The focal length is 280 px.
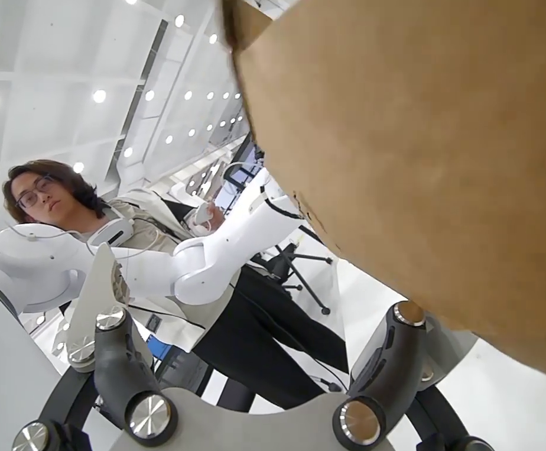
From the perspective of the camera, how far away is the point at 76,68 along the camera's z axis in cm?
301.4

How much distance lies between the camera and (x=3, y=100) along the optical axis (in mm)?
2552

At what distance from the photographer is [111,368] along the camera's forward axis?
7.0cm

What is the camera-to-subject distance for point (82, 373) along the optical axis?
0.263 ft

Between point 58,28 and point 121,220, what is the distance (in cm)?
320.0

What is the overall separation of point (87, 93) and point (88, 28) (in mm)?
713

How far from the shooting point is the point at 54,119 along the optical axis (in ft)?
10.260

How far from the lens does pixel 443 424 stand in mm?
77

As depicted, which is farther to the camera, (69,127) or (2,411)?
(69,127)

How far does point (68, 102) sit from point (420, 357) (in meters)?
4.149

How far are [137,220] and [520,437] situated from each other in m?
0.794

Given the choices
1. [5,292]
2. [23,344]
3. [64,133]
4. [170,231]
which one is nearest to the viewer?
[23,344]

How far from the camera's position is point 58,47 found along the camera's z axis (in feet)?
8.963

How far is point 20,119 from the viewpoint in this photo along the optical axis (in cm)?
278.8

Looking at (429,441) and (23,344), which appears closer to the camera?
(429,441)

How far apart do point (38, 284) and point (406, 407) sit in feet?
1.764

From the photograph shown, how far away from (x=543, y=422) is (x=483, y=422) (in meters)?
0.047

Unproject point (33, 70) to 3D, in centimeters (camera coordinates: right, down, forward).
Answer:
(-235.4, -151.8, 264.5)

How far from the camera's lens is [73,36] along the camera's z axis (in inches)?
109.89

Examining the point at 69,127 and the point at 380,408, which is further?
the point at 69,127

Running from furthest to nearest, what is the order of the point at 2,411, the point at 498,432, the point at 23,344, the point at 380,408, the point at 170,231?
the point at 170,231
the point at 23,344
the point at 2,411
the point at 498,432
the point at 380,408

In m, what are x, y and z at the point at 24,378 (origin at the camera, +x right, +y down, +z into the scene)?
(-0.271, 0.166, 0.292)

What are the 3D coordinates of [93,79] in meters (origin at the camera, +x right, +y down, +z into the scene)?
(-2.120, -1.703, 3.254)
